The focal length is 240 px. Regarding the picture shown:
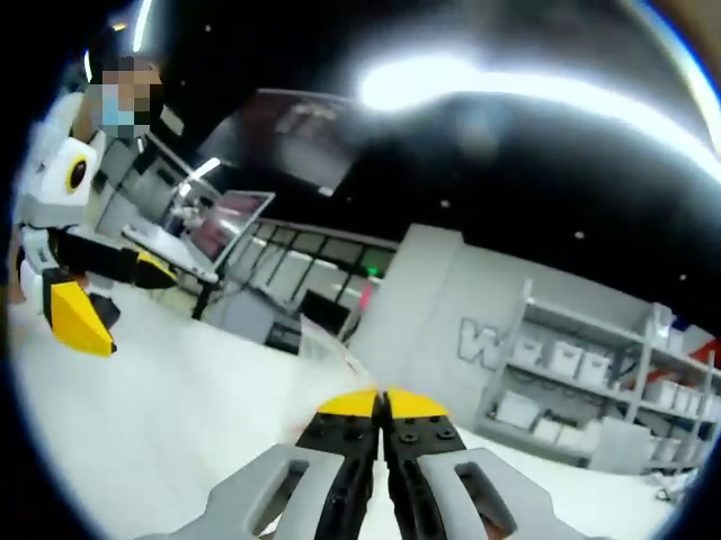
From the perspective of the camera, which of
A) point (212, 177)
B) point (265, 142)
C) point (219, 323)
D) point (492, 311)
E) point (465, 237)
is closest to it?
point (265, 142)

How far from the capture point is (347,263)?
4.29 metres

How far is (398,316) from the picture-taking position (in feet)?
9.23

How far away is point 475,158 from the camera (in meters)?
2.01

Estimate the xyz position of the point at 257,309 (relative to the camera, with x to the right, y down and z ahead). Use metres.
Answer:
(-1.120, 0.285, 2.094)

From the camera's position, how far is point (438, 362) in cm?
255.0

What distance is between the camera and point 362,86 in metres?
1.84

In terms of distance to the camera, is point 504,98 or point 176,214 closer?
point 504,98

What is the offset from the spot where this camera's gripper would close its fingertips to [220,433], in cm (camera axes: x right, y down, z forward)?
(-18.9, 12.2, 6.3)

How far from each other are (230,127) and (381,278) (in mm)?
3448

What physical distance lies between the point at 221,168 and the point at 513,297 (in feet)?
19.43

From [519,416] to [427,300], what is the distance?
168.3 cm

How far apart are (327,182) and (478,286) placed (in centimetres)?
267.3

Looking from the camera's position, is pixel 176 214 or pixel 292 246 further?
pixel 292 246

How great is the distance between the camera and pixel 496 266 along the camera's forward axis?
110.05 inches

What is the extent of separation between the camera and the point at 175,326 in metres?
0.36

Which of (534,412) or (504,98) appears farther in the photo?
(534,412)

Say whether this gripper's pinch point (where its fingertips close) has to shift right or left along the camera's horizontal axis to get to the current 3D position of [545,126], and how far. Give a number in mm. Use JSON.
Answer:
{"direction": "right", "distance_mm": 1397}

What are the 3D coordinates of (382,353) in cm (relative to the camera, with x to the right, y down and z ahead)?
(9.4, 84.9, 267.5)

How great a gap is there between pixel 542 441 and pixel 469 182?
268.2 cm

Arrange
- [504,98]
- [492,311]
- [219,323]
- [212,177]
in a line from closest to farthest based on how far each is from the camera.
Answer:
[504,98], [219,323], [492,311], [212,177]

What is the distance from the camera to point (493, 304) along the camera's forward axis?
2607 millimetres

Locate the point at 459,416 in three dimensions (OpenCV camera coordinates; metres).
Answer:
(0.923, 1.490, 2.188)

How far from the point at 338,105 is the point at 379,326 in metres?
2.52

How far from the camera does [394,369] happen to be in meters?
2.55

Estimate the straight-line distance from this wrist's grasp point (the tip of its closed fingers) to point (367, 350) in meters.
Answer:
2.74

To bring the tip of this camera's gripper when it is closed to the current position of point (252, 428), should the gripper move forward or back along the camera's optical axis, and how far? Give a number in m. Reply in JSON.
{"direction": "forward", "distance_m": 0.119}
